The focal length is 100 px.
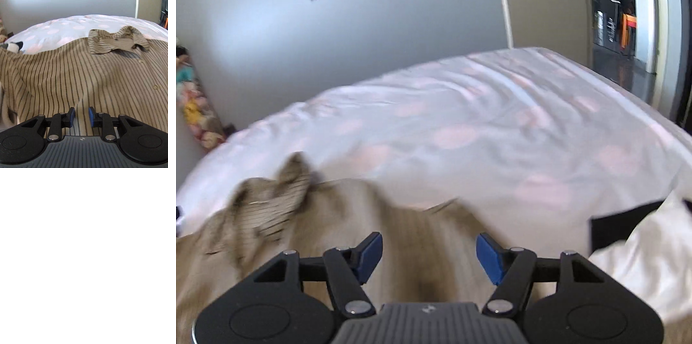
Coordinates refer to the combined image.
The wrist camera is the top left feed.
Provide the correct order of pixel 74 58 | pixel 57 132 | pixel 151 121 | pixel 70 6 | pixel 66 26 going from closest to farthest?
pixel 57 132
pixel 151 121
pixel 74 58
pixel 66 26
pixel 70 6

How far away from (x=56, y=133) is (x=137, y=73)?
0.237 m

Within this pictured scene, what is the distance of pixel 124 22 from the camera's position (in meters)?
0.544

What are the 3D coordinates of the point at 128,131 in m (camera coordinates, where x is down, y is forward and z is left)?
(0.036, 0.062, -0.035)

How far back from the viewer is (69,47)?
0.290 meters

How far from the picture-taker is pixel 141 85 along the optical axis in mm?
201

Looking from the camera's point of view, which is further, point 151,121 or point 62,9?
point 62,9

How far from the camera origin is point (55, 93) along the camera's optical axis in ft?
0.635

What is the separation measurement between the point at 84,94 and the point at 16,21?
68.50 inches

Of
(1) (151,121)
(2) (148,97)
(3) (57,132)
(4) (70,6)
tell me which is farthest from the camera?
(4) (70,6)

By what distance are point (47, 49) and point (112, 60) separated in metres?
0.247

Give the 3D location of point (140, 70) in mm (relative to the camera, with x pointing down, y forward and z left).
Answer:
(-38, 230, -158)

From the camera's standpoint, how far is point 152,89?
0.630 ft

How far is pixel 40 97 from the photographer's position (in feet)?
0.617

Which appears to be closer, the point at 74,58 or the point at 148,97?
the point at 148,97

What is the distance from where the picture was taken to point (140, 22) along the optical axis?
609 mm

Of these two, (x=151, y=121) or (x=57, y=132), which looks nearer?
(x=57, y=132)

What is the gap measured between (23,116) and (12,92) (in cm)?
6.6

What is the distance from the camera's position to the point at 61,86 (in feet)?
0.670

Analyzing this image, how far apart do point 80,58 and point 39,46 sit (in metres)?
0.233

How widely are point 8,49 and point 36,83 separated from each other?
174mm

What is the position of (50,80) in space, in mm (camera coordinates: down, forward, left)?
(-9, 213, 78)

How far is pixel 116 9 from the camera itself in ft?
3.780
